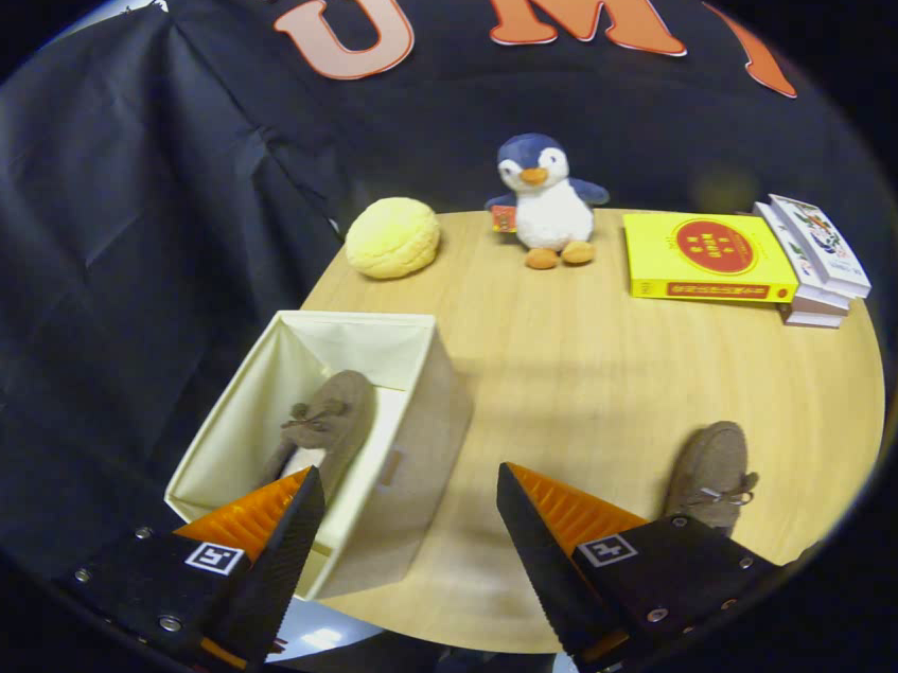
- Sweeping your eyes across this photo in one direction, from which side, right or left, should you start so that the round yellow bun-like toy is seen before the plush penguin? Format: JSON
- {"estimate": "left"}
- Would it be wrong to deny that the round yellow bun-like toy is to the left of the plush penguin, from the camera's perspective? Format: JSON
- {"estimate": "yes"}
